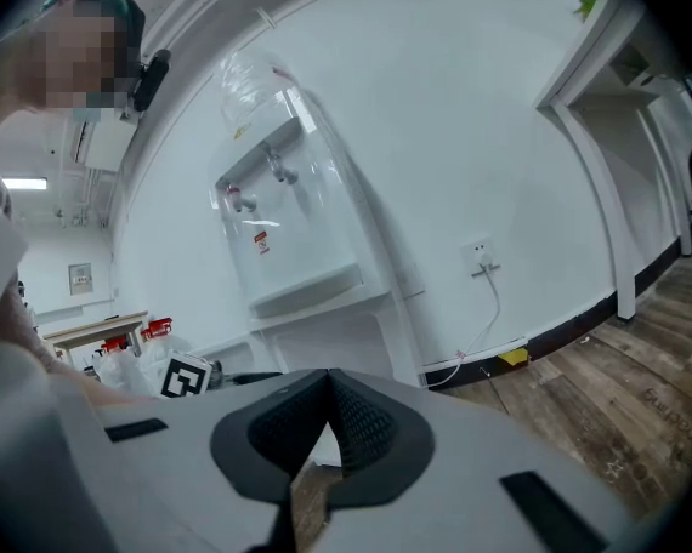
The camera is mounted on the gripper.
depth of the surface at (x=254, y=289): 35 cm
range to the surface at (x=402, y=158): 48 cm
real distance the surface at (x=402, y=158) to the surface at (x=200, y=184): 101 cm
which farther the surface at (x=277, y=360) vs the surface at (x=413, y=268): the surface at (x=413, y=268)
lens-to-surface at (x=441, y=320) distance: 49 cm
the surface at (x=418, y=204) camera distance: 48 cm
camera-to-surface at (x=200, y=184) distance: 77 cm
